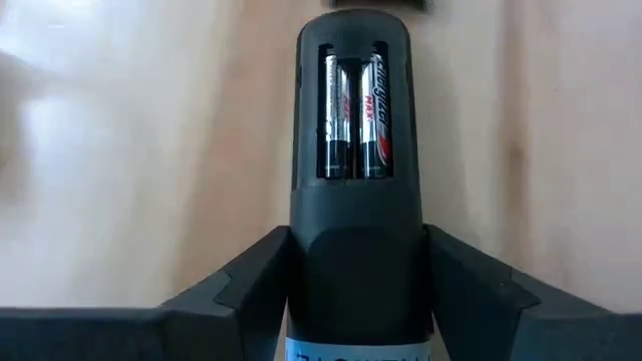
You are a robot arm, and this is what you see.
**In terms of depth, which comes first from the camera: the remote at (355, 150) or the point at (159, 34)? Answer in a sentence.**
The remote at (355, 150) is in front.

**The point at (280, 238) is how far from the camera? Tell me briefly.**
Approximately 3.6 inches.

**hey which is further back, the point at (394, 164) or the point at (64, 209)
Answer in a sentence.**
It's the point at (64, 209).

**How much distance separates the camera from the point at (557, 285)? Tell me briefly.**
Around 4.3 inches.

